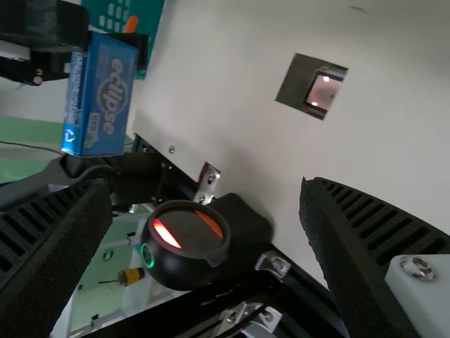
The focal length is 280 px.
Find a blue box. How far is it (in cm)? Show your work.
Pixel: (102, 70)
Endpoints: (90, 156), (107, 36)
Size in the image = √((107 − 90)² + (156 − 36)²) = 121 px
Physical size ≈ 7.6 cm
Depth = focal length × physical size / size in the image = 280 × 7.6 / 121 = 17.6 cm
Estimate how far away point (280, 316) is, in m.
0.338
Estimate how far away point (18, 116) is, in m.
0.715
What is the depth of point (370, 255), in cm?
7.1
